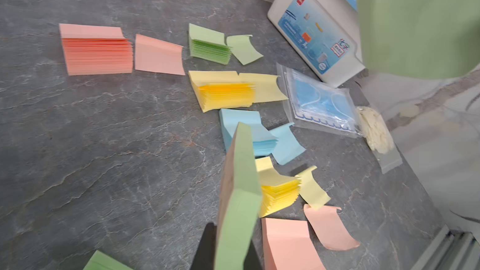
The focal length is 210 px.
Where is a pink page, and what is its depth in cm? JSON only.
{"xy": [157, 55], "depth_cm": 33.7}
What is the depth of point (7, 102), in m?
0.220
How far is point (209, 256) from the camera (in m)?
0.073
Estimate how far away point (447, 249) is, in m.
0.466
